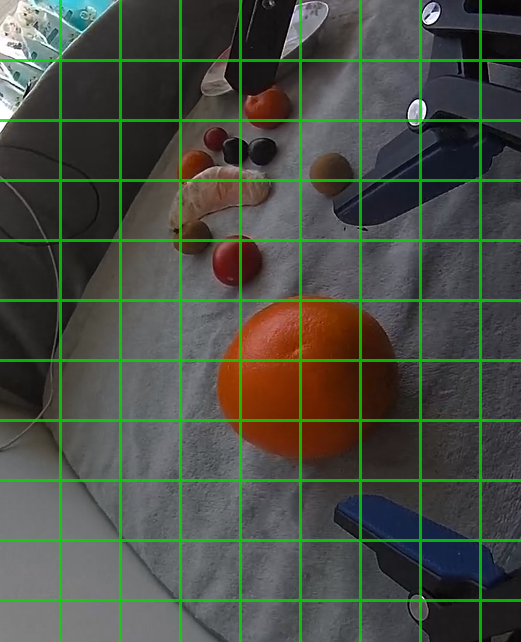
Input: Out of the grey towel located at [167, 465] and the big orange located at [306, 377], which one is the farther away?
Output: grey towel
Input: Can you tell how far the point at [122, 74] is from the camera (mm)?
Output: 420
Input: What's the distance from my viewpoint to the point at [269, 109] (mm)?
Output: 300
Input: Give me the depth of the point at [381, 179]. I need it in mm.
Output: 89
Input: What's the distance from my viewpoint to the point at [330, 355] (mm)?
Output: 129
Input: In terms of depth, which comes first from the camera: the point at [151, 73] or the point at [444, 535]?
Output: point at [444, 535]
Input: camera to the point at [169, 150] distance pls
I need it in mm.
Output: 448
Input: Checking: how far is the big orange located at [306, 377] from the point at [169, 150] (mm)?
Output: 417
